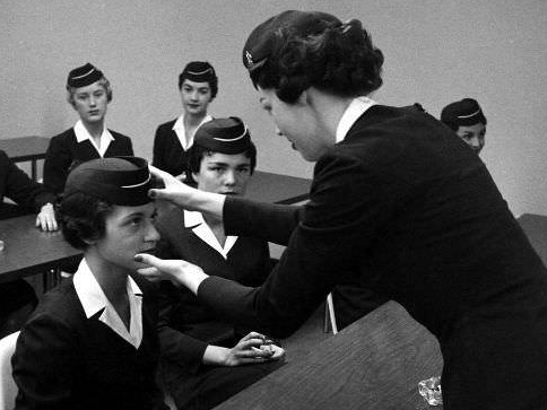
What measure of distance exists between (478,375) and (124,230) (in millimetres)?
1037

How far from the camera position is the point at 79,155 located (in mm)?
4672

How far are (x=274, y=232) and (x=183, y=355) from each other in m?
0.74

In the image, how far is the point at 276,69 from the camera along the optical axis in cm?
152

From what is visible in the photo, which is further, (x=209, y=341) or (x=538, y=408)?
(x=209, y=341)

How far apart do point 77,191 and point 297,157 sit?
11.1 feet

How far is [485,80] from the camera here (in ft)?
15.9

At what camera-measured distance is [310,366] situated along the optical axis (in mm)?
2060

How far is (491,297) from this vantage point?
4.58 feet

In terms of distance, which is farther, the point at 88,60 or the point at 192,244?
the point at 88,60

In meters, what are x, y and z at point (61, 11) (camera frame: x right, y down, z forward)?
(-1.52, -1.38, 6.46)

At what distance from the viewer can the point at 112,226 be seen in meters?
2.15

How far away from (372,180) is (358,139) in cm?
9

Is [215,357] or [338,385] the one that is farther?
[215,357]

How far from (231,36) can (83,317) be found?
385cm

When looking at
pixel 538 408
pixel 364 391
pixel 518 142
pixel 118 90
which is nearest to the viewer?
pixel 538 408

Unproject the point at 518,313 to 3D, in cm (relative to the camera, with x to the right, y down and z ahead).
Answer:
(38, 17, 140)

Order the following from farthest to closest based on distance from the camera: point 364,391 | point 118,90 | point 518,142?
point 118,90 → point 518,142 → point 364,391

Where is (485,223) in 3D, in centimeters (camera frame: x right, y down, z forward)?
(33, 3, 142)

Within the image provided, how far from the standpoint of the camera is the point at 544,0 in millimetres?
4643

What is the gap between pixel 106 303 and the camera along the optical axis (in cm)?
204

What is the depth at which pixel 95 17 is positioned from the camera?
629 centimetres

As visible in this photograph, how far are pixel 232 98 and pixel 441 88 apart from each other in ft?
4.50
